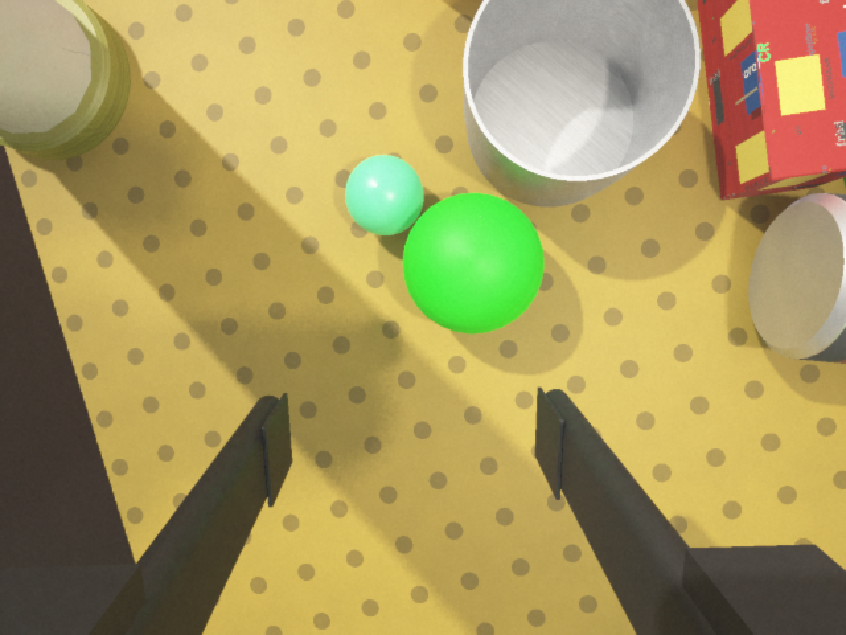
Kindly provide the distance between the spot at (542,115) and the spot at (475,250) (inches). roughly 4.2 inches
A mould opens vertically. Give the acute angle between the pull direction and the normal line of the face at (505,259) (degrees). roughly 23 degrees
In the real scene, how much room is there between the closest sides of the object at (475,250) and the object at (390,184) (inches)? roughly 0.2 inches
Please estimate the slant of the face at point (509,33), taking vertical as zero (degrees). roughly 3 degrees
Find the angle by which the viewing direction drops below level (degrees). roughly 86 degrees
